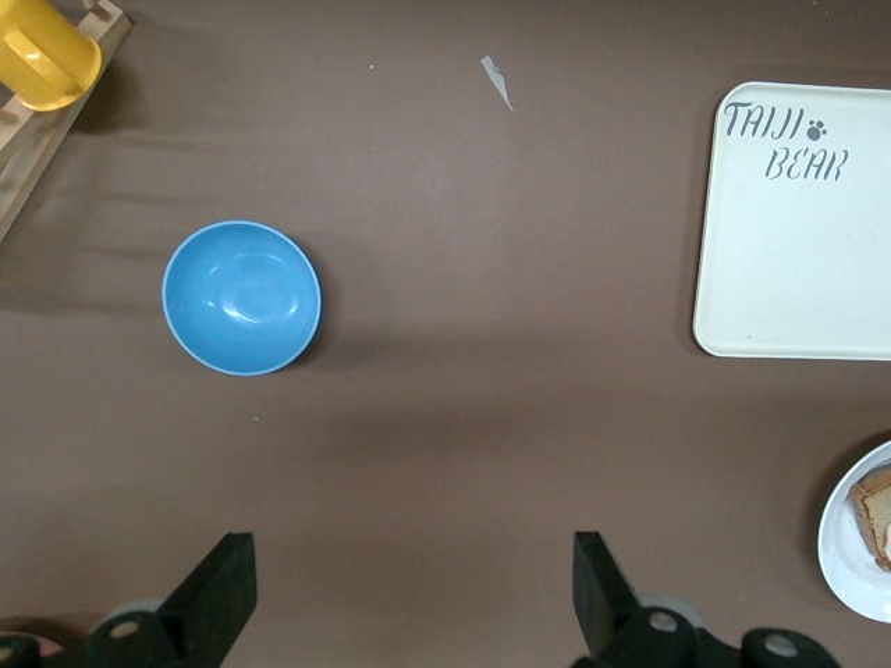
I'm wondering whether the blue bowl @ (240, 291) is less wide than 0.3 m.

yes

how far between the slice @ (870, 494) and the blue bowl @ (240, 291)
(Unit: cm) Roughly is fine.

66 cm

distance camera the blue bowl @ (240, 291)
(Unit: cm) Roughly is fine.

50 cm

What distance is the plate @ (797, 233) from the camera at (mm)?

538 mm

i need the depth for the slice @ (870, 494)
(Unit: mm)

552 mm

